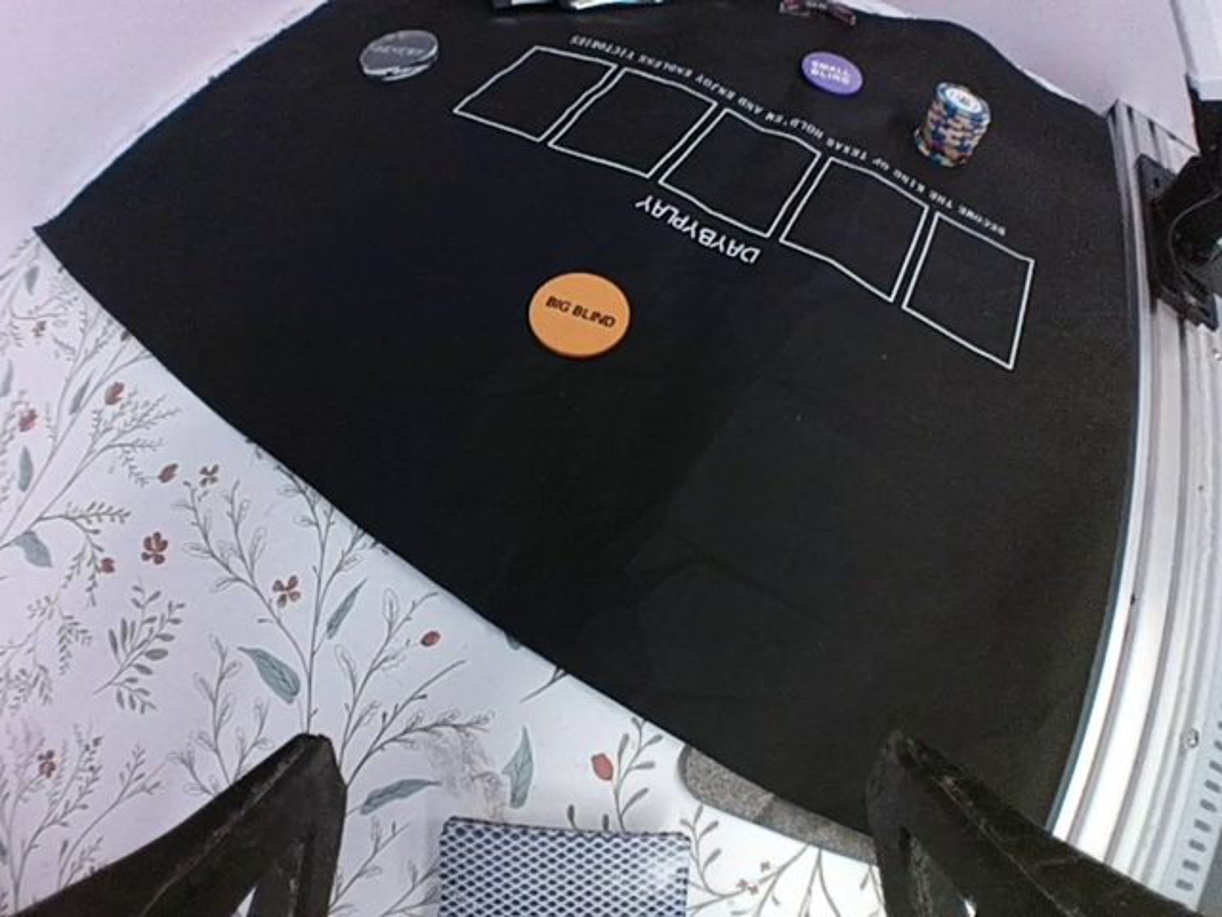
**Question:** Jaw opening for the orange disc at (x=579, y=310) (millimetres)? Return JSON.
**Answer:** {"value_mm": 48}

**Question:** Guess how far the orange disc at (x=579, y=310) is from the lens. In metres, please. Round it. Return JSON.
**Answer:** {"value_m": 0.31}

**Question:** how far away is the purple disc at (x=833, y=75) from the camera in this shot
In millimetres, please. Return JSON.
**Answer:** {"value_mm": 408}

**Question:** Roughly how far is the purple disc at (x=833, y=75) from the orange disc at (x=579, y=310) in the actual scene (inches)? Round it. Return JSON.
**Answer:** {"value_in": 12}

